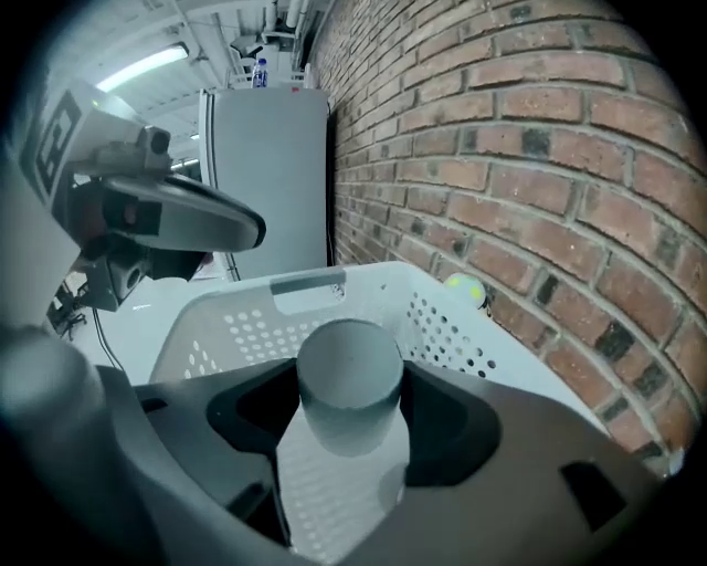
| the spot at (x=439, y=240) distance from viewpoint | 12 in |
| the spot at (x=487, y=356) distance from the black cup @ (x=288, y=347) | no black cup visible |
